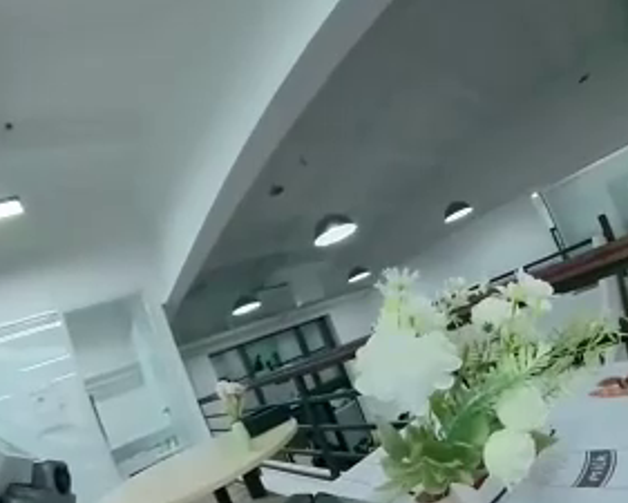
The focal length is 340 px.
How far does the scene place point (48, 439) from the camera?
7.687ft

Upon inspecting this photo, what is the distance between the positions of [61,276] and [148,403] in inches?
63.33

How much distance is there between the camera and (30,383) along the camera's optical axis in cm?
248.3

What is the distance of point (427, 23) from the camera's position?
275.7cm

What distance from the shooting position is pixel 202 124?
2.27 meters

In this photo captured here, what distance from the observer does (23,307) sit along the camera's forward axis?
270.0 centimetres

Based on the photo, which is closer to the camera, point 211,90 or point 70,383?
point 211,90

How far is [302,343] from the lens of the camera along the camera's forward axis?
5.46 meters

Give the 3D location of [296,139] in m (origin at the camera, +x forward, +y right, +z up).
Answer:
(3.638, -0.190, 1.199)

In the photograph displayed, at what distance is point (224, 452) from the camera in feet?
4.17

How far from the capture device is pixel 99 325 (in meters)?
3.15

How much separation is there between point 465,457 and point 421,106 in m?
4.15

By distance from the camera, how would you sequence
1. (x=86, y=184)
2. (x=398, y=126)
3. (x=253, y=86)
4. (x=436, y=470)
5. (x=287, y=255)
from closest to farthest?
(x=436, y=470) → (x=253, y=86) → (x=86, y=184) → (x=398, y=126) → (x=287, y=255)

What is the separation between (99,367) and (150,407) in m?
0.69

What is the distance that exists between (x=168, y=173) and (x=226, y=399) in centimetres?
232.7

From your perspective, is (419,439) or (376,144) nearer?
(419,439)

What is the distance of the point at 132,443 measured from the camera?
2.88 meters

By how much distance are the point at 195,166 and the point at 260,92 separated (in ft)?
3.21

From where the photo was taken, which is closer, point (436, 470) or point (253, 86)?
point (436, 470)

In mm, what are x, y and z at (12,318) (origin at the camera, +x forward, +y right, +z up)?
(2605, -2927, -509)

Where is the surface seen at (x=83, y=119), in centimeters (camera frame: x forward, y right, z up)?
(257.9, -193.3, 119.5)

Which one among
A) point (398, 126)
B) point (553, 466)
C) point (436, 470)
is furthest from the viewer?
point (398, 126)

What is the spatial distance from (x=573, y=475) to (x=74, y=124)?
356.9 centimetres
